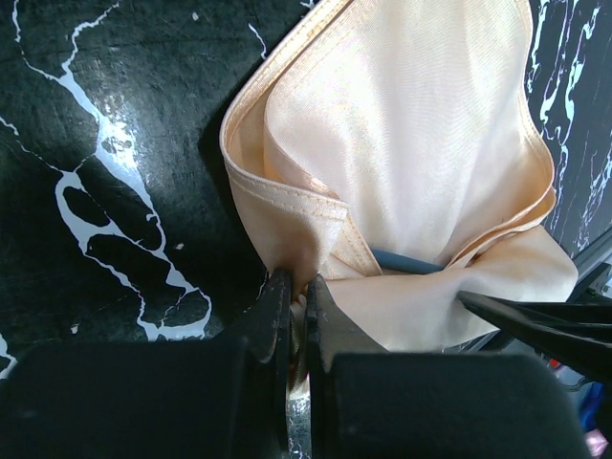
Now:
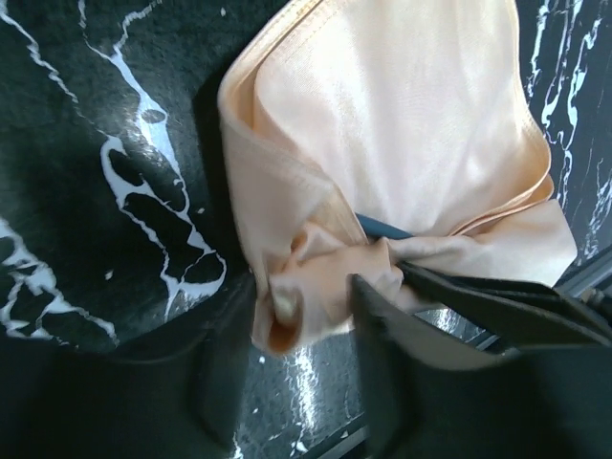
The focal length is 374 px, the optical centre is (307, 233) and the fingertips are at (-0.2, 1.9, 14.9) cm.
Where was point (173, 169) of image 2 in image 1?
[145, 203]
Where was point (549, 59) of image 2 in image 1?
[548, 52]
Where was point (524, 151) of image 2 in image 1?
[527, 161]
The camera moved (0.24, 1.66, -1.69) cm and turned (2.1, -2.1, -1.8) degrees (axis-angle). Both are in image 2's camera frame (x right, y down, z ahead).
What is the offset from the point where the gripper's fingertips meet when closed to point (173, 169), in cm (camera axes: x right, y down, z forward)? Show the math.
Match in image 1: (145, 203)
Lens distortion: small
With the camera's turn undone = (145, 203) rotated by (-2.1, 2.1, 1.8) degrees = (162, 212)
Disparity in y = 212 − 169 = 43 px
Pixels from centre = 212 − 233 = -21 px
Depth = (focal length × move down − pixels from centre × move ahead) / disparity = (374 × 1.66 − (-21) × (-1.69)) / 43 = (620.84 − 35.49) / 43 = 585.35 / 43 = 13.6 cm
Right of the camera = (x − centre x) × depth / focal length = (173 − 307) × 13.6 / 374 = -4.9 cm
Down from the camera = (y − centre y) × depth / focal length = (169 − 233) × 13.6 / 374 = -2.3 cm
From the fingertips = (right, down, depth) − fingertips = (-4.9, -2.3, 13.6) − (-0.2, 1.9, 14.9) = (-4.7, -4.2, -1.3) cm
Between the fingers? no
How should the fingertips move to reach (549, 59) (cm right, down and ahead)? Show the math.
Match in image 1: (548, 52)
Lens distortion: small
With the camera's turn undone = (548, 52) rotated by (-2.1, 2.1, 1.8) degrees = (569, 72)
Disparity in x = 569 − 549 = 20 px
Pixels from centre = 569 − 307 = 262 px
Depth = (focal length × move right − pixels from centre × move ahead) / disparity = (374 × 0.24 − 262 × (-1.69)) / 20 = (89.76 − (-442.78)) / 20 = 532.54 / 20 = 26.6 cm
Right of the camera ≈ 17.5 cm
Down from the camera ≈ -12.5 cm
From the fingertips = (right, down, depth) − fingertips = (17.5, -12.5, 26.6) − (-0.2, 1.9, 14.9) = (17.7, -14.4, 11.7) cm
Between the fingers? no
